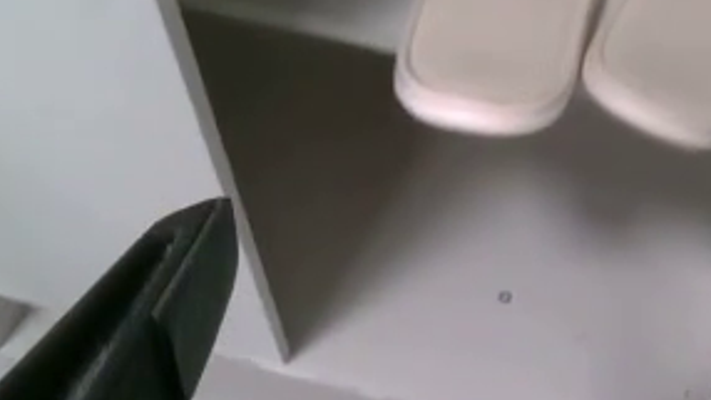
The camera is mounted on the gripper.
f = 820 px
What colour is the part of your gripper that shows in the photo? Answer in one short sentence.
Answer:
The visible part of your gripper is black.
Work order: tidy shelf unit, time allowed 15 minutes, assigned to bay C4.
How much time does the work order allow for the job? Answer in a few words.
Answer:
15 minutes
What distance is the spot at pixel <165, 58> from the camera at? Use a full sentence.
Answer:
The z-distance from the camera to the spot at pixel <165, 58> is 0.28 m.
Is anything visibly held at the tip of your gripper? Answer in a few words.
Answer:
No, nothing visible there
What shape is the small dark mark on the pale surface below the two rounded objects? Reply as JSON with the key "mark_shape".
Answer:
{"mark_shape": "ring"}
